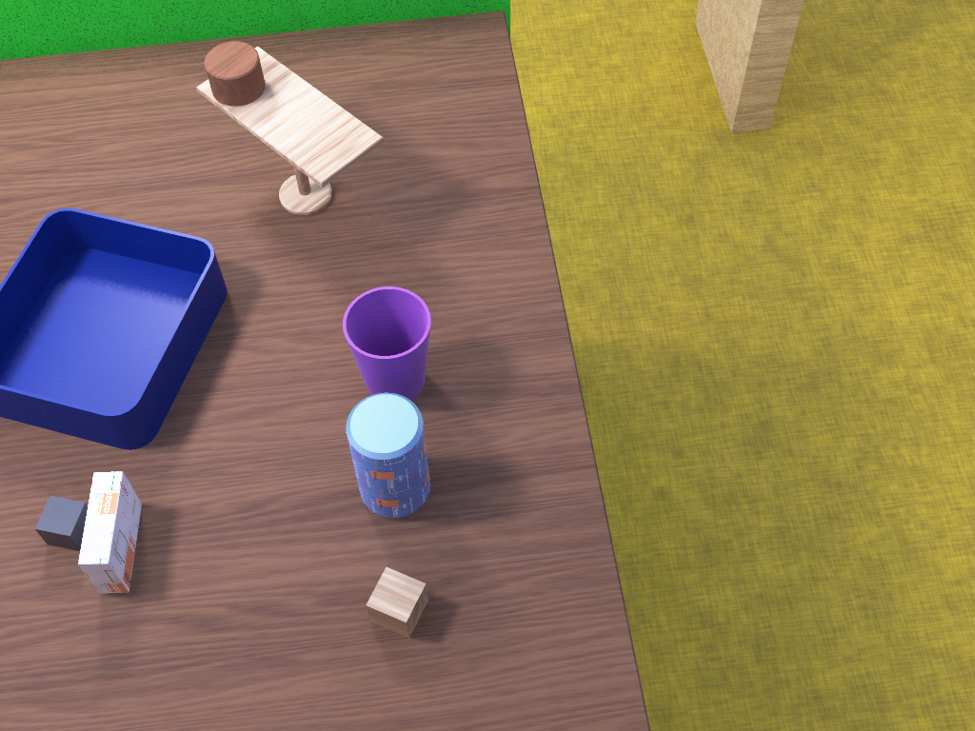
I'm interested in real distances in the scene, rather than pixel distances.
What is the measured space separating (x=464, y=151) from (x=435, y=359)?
28.1 cm

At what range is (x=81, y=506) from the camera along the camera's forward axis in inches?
41.93

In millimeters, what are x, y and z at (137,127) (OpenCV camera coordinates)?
(-404, -276, 1365)

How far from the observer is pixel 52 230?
1224 millimetres

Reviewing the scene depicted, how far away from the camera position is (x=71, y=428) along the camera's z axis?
112.9 cm

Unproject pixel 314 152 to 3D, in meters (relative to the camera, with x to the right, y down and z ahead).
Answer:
(-0.170, -0.210, 1.165)

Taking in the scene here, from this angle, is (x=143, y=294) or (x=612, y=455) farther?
(x=612, y=455)

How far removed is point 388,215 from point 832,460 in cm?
104.9

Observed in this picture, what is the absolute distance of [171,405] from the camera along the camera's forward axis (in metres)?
1.161

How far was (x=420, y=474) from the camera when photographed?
41.23 inches

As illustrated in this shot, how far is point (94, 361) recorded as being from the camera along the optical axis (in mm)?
1187

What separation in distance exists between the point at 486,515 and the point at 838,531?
102.8 centimetres

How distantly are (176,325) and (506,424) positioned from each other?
13.01 inches

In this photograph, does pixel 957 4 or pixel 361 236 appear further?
pixel 957 4

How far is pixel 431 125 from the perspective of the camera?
1.361 metres

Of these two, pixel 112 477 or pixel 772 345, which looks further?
pixel 772 345

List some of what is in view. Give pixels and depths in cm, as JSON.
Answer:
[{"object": "cup", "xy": [389, 334], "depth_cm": 115.5}]

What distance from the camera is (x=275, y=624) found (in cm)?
103.8
